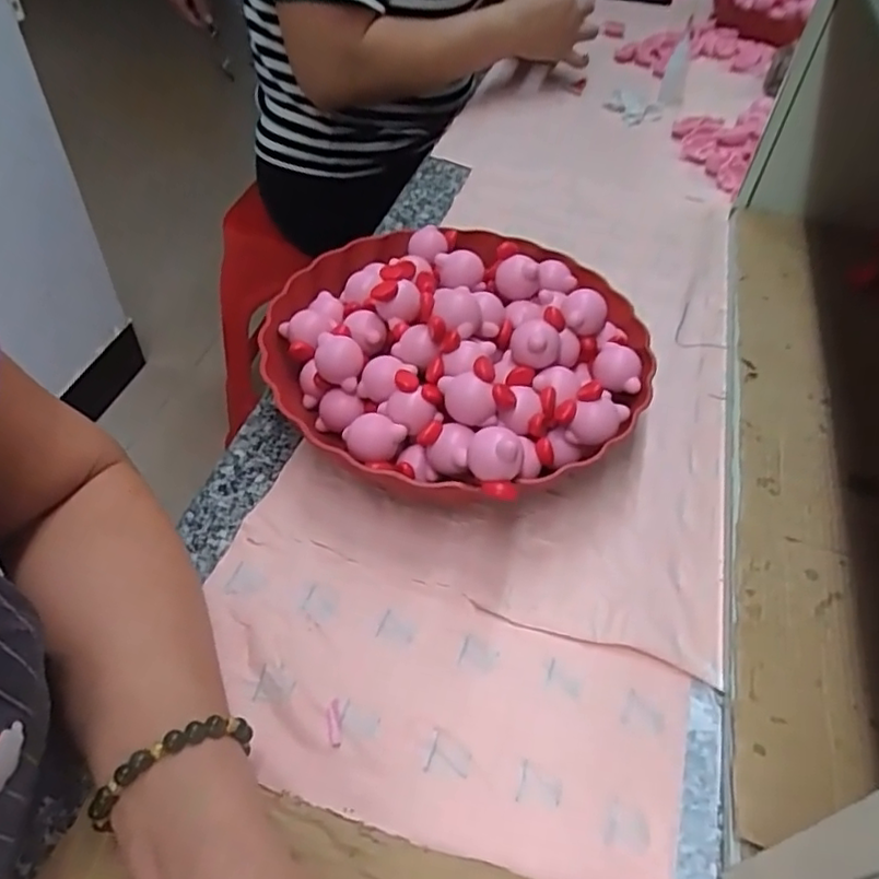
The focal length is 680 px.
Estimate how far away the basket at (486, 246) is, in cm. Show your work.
Edges: (260, 367), (657, 367)
Real size ≈ 25.7 cm
Size in the image = 657 - 260 = 397 px
Depth = focal length · real size / size in the image = 680 · 25.7 / 397 = 44.0 cm
